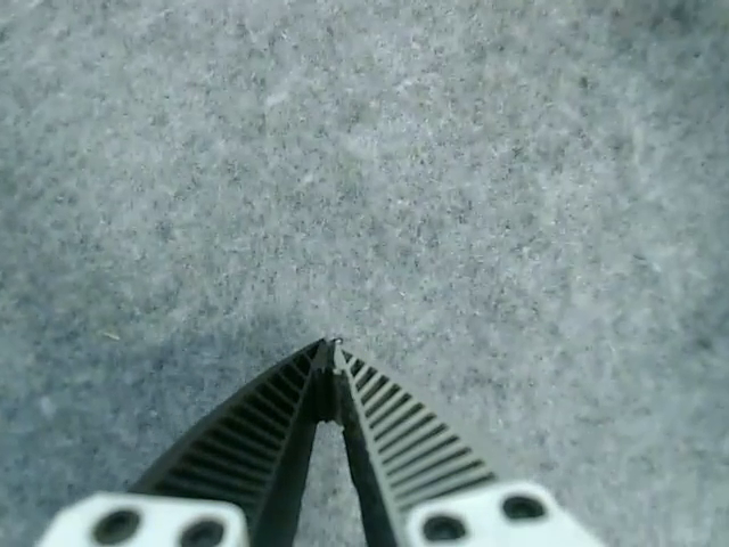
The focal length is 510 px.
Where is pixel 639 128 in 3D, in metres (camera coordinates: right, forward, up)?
(0.075, 0.140, 0.040)

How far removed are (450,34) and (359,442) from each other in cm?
11.3

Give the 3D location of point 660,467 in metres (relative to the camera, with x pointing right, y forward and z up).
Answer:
(0.075, 0.130, -0.049)

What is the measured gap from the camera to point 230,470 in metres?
0.086

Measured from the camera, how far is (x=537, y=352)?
0.440ft

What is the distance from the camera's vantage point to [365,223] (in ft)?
0.459

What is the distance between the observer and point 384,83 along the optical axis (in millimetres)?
144

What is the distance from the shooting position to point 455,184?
0.140 metres

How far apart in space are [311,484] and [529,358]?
2.55 inches

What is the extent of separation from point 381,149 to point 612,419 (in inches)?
3.66

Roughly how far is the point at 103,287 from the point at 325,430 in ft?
0.235

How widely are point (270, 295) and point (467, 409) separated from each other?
0.060m

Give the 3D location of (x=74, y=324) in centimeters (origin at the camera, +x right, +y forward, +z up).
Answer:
(-7.8, 14.0, -1.4)

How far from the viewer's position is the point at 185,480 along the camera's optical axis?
8.3cm

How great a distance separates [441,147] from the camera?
0.465 ft

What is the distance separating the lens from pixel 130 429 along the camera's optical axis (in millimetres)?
136

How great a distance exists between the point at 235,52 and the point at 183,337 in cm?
8.1

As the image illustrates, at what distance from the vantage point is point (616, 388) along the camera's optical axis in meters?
0.132
